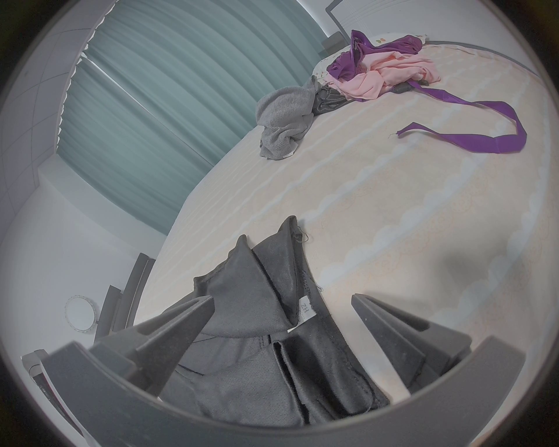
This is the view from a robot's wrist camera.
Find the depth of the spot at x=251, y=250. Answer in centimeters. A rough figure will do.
about 20 cm
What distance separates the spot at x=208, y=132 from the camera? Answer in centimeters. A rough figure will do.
about 129 cm
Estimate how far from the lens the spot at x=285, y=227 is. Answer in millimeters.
about 173 mm
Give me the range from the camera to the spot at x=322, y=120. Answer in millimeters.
about 316 mm
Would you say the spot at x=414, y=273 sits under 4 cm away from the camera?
no
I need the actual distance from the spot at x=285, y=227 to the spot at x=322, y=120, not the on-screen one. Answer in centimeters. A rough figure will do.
about 31 cm
